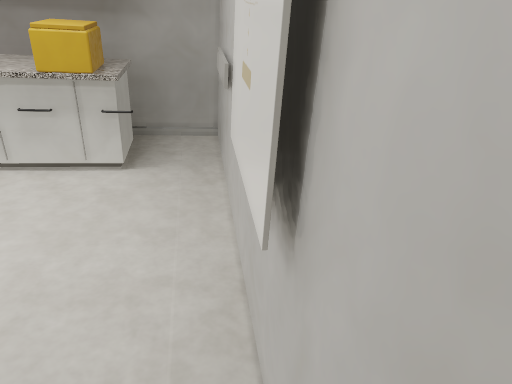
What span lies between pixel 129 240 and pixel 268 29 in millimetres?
2133

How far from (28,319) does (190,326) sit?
884 mm

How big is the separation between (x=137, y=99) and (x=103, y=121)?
3.756ft

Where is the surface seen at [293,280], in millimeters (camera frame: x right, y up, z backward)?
(122, -288, -1219)

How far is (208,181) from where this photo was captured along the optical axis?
367.2cm

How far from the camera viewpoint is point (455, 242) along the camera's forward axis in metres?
0.458

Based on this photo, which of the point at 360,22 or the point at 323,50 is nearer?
the point at 360,22

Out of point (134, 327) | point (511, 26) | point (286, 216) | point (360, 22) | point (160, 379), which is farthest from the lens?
point (134, 327)

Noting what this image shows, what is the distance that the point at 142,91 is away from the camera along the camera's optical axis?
14.815ft

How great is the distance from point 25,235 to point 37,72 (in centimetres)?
138.1

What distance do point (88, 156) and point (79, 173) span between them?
0.619ft

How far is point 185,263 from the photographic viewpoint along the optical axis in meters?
2.553

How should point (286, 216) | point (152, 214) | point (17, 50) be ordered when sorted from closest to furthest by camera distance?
point (286, 216)
point (152, 214)
point (17, 50)

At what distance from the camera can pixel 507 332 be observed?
0.384m

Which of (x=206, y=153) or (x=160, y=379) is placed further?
(x=206, y=153)

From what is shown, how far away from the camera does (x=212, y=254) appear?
8.725 feet

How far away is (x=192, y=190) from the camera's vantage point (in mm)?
3487

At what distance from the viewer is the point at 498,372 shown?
0.396m

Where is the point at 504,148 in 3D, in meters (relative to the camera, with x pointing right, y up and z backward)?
(0.255, 0.045, -0.384)

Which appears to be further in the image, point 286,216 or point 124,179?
point 124,179

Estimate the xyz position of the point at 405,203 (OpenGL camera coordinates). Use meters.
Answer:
(0.226, -0.017, -0.566)

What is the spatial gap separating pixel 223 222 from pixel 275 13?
2244 mm

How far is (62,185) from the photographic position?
11.196ft
